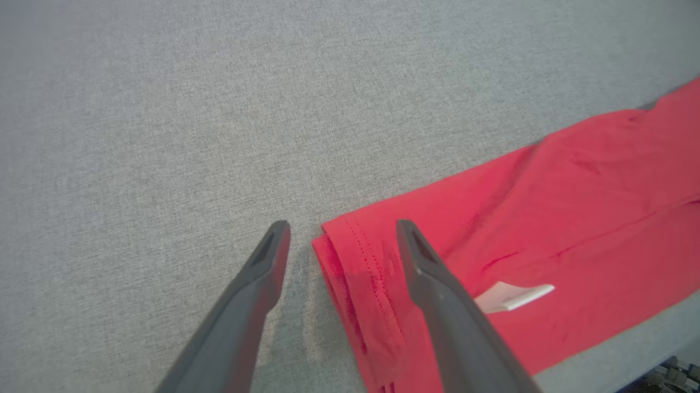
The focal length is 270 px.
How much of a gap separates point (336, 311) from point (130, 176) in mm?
150

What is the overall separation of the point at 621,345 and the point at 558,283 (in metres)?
0.068

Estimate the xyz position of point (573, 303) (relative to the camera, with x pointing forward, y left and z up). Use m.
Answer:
(0.158, -0.137, -0.068)

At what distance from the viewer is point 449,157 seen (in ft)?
0.593

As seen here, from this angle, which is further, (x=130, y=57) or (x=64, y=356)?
(x=130, y=57)

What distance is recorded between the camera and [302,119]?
18.2 centimetres

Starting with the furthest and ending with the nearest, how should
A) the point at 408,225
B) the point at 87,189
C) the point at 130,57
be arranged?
the point at 130,57 → the point at 87,189 → the point at 408,225

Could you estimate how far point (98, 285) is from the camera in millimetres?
145

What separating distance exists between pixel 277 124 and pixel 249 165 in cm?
3.3

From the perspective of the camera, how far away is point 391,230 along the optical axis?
0.152 meters

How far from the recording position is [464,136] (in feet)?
0.612

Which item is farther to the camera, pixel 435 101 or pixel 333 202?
pixel 435 101

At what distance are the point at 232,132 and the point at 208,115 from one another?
0.023 metres

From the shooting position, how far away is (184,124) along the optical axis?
0.177m

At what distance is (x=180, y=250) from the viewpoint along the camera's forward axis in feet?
0.501

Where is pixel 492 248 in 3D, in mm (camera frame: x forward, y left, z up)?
(156, -84, -34)

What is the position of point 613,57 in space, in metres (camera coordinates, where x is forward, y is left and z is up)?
(0.227, -0.237, 0.120)

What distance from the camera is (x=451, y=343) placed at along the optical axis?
0.204ft

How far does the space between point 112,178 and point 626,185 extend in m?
0.336

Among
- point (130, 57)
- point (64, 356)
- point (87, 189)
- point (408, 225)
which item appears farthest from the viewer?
point (130, 57)

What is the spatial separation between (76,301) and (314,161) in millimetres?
154

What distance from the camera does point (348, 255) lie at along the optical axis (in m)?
0.145

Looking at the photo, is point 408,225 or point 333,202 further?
point 333,202
